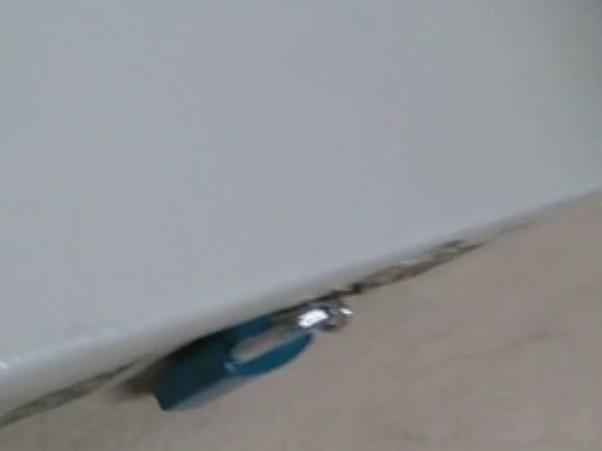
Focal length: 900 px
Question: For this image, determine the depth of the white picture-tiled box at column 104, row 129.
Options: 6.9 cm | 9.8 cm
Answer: 9.8 cm

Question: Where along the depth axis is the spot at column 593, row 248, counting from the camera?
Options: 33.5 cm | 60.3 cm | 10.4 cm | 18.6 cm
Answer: 33.5 cm

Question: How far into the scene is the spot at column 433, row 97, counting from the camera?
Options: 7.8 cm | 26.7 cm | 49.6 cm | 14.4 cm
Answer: 14.4 cm

